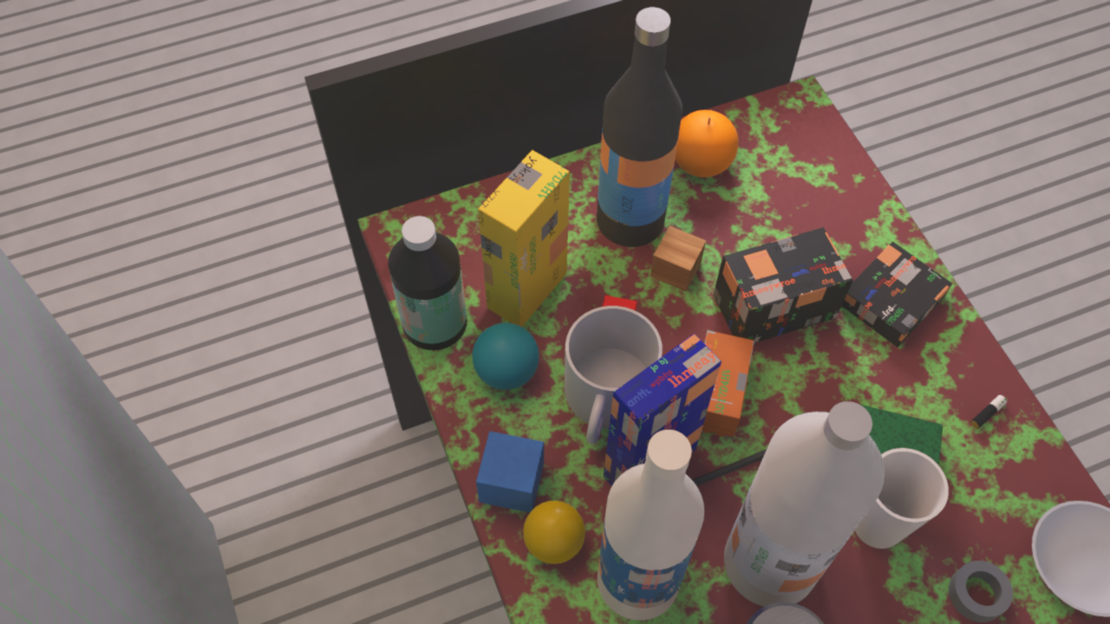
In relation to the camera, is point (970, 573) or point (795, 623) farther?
point (970, 573)

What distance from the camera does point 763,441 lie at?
1.09m

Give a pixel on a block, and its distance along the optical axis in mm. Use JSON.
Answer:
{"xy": [510, 471], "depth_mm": 1016}

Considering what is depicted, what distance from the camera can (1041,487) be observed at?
106.7 cm

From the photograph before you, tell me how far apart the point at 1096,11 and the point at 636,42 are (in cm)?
175.6

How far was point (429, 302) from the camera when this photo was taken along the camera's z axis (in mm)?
1056

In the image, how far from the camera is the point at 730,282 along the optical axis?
43.68 inches

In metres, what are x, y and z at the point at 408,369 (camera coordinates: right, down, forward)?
(-0.220, 0.087, 1.660)

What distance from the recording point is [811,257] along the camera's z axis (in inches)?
43.63

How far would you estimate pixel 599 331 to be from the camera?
1104 millimetres

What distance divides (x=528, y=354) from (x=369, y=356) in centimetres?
87.0

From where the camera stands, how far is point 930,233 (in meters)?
2.03

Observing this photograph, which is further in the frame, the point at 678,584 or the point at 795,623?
the point at 678,584

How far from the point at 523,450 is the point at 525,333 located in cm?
12.2

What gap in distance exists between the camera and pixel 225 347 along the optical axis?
1.90 meters

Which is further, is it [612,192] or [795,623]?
[612,192]

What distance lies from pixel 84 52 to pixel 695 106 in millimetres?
1447

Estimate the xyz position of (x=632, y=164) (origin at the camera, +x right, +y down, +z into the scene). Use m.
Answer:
(0.076, -0.145, 1.081)
